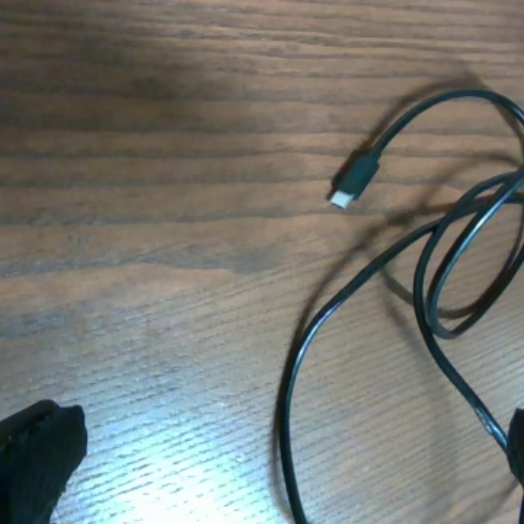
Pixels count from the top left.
the small plug at [360, 169] L-R distance from jaws: Right 2.7 cm
fingers to the small plug at [360, 169] forward along the gripper's pointing direction: 13.9 cm
